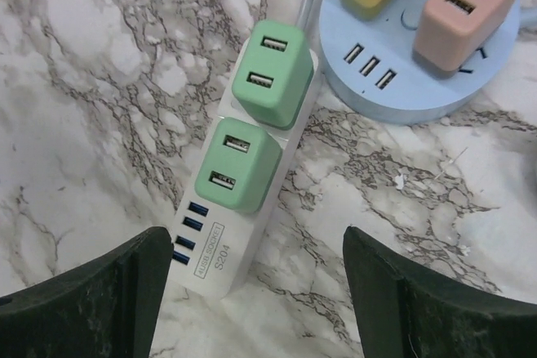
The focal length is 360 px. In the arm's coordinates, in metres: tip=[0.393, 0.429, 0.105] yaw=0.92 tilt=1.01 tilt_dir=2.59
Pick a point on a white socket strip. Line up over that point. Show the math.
White socket strip: at (228, 236)
Where the gripper would land: (282, 234)
Error right in the image: about -0.028 m
Error up in the image: about -0.001 m
Image right, in the arm's axes = (cos(yaw), sin(yaw)) = (cos(0.92), sin(0.92)) = (0.606, 0.796)
Image up, in the arm's axes = (-sin(yaw), cos(yaw)) = (-0.796, 0.606)
Move = error right * image right + error up * image up = -0.028 * (0.606, 0.796) + (-0.001) * (-0.796, 0.606) = (-0.016, -0.023) m
Goal = tip + move = (0.393, 0.429) + (-0.016, -0.023) = (0.377, 0.406) m
Distance to move = sqrt((-0.016)^2 + (-0.023)^2) = 0.028 m
Lined up to begin with (within 0.02 m)? 0.028 >= 0.02, so no
